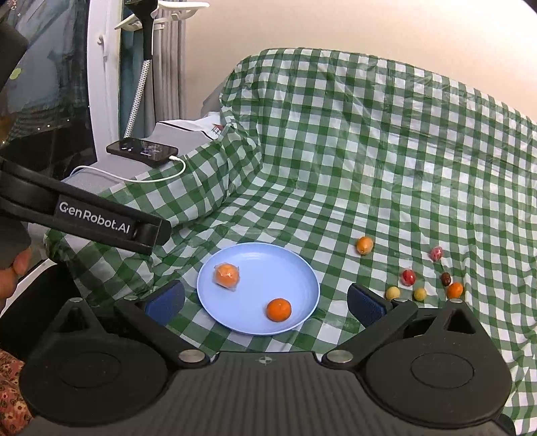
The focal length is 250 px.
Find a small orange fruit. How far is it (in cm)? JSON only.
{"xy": [278, 309], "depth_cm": 35.6}
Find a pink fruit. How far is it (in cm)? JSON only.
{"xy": [409, 276], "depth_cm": 42.8}
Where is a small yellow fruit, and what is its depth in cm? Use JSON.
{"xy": [392, 292], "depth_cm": 39.9}
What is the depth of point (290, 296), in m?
0.40
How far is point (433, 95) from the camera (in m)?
0.54
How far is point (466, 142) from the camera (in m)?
0.54
